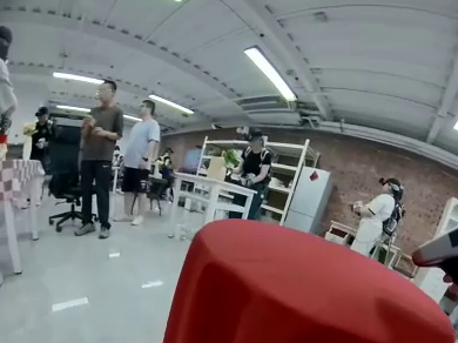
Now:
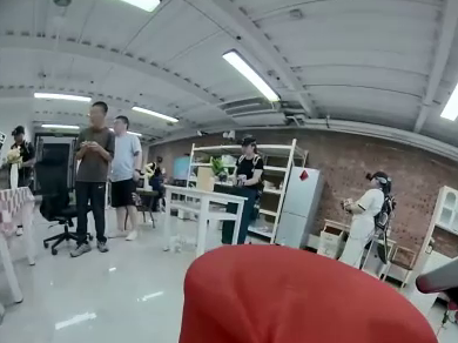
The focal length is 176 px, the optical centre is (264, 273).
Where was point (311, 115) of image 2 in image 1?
[326, 118]
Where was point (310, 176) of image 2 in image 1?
[320, 177]
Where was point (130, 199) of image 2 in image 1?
[139, 186]
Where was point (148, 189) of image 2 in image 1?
[158, 177]
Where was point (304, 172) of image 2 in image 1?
[315, 172]
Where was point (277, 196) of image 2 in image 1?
[285, 194]
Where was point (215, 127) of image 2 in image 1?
[229, 122]
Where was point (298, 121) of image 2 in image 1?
[313, 122]
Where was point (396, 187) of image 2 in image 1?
[405, 195]
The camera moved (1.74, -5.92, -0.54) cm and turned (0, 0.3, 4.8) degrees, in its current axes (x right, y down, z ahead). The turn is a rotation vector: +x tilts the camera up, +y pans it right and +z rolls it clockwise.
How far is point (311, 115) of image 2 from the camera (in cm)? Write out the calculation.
In image 1: (326, 118)
Lens distortion: too large to triangulate
Depth by eye: about 264.6 cm
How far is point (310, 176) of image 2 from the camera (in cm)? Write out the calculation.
In image 1: (320, 177)
Lens distortion: too large to triangulate
Depth by eye: about 273.5 cm
